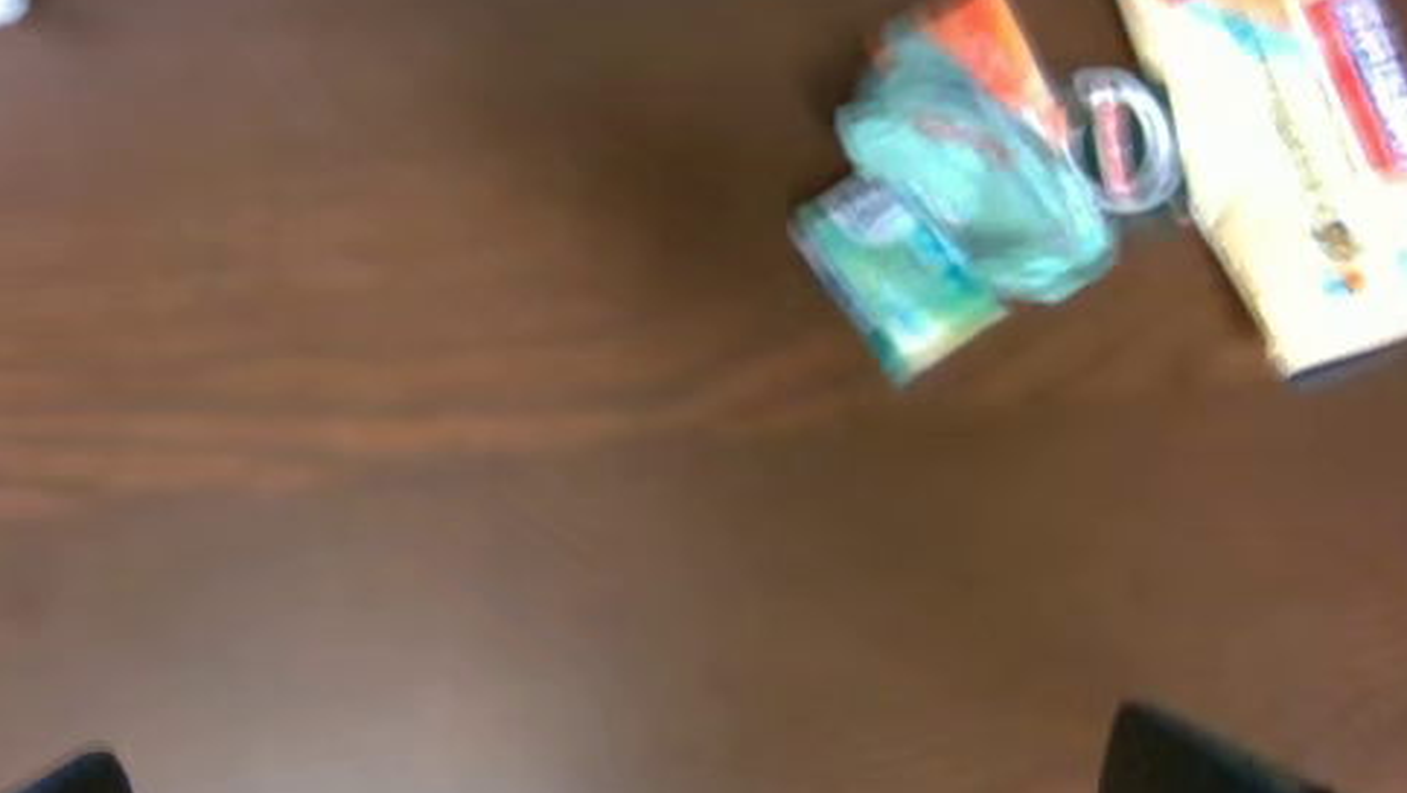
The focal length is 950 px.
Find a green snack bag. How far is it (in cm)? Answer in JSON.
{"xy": [921, 307], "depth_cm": 38.5}
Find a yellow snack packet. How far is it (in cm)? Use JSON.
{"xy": [1361, 240], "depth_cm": 37.0}
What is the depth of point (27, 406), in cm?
37.0
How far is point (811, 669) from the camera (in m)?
0.387
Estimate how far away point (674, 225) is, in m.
0.402
